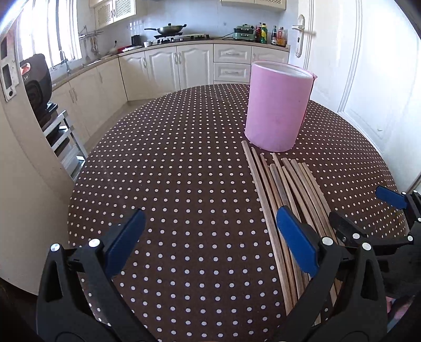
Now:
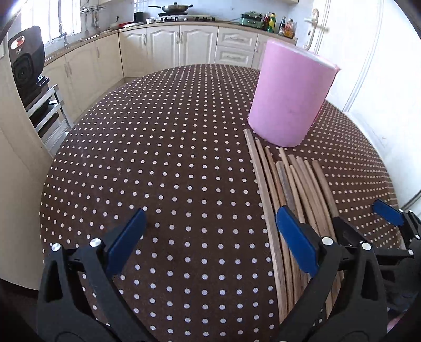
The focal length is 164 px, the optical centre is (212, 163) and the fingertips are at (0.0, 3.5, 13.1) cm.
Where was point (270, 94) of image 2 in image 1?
[258, 109]
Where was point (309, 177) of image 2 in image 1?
[303, 176]
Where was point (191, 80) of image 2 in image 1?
[193, 102]
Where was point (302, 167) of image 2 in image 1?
[296, 168]
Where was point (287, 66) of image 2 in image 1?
[268, 84]
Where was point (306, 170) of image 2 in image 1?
[299, 170]
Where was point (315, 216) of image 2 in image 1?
[311, 213]
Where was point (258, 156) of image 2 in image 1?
[254, 163]
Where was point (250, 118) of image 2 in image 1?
[246, 131]
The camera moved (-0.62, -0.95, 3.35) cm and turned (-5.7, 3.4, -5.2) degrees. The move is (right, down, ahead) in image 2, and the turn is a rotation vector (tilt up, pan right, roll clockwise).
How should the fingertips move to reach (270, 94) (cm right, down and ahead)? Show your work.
In image 1: (258, 109)
Lens distortion: too large to triangulate
Depth by eye ~ 14.4 cm
Right of the camera ~ 5.6 cm
Down from the camera ~ -6.7 cm
Offset = (right, down, depth) - fingertips = (5.6, -6.7, 14.4) - (0.0, 3.5, 13.1) = (5.6, -10.2, 1.3) cm
Would the fingertips close on that exact spot? no
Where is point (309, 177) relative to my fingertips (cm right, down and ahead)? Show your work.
In image 1: (303, 176)
Lens distortion: too large to triangulate
Depth by eye ~ 14.0 cm
Right of the camera ~ 9.4 cm
Down from the camera ~ 1.3 cm
Offset = (right, down, depth) - fingertips = (9.4, 1.3, 14.0) - (0.0, 3.5, 13.1) = (9.4, -2.2, 0.9) cm
Would the fingertips close on that exact spot? no
